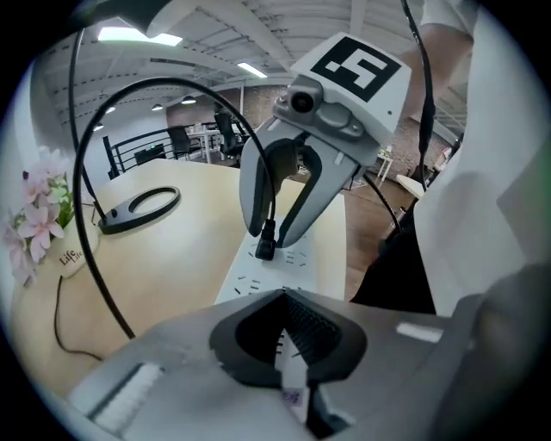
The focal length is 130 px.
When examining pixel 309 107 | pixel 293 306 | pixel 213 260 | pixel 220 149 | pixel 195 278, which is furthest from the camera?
pixel 220 149

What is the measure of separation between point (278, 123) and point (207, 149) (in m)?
2.88

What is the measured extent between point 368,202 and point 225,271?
102.04 inches

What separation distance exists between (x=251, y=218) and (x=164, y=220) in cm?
20.7

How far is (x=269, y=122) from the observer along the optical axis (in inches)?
4.74

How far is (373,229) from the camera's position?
1.50m

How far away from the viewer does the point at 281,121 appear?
0.388 feet

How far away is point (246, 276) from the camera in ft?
0.39

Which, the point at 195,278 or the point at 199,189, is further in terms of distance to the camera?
the point at 199,189

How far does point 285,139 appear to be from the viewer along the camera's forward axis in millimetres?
119

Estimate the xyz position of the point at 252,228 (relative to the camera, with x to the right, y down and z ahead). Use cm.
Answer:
(-2.5, 0.6, 12.5)

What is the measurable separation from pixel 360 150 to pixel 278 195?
8.69 inches

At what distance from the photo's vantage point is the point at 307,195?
11.7cm

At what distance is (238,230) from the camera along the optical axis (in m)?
0.21

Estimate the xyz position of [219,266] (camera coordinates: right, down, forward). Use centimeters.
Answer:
(-7.4, 5.7, 15.4)

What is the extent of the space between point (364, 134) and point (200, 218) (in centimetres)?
27.0

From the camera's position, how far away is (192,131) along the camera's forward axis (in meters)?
2.08

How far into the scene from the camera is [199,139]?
2.18m

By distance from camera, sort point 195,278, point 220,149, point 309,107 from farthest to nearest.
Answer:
point 220,149, point 195,278, point 309,107

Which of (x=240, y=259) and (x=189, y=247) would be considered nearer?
(x=240, y=259)

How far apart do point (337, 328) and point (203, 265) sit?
0.16 m

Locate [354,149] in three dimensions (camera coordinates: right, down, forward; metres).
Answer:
(0.075, -0.072, 0.108)

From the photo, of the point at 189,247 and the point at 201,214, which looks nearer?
the point at 189,247
